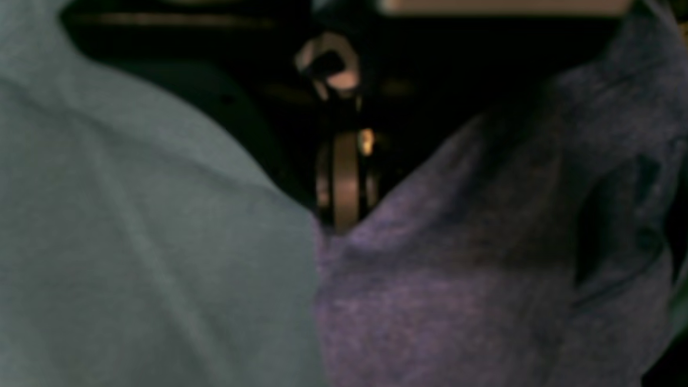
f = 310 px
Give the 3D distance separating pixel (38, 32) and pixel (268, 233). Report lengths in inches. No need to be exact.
It comes to 3 inches.
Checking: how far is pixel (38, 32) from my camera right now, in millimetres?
Around 83 millimetres.
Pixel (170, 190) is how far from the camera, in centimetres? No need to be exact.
That's 9 centimetres.
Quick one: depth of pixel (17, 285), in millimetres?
Depth: 77 millimetres.
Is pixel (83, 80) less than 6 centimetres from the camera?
no
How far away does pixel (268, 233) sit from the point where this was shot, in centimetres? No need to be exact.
It's roughly 11 centimetres from the lens.
